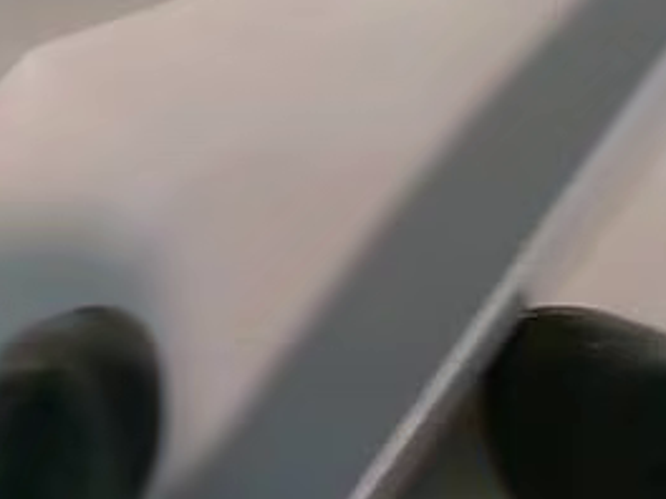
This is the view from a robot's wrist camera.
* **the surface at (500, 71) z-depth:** 132 mm
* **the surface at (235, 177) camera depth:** 136 mm
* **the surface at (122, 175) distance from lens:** 140 mm
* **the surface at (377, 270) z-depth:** 121 mm
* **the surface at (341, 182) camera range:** 131 mm
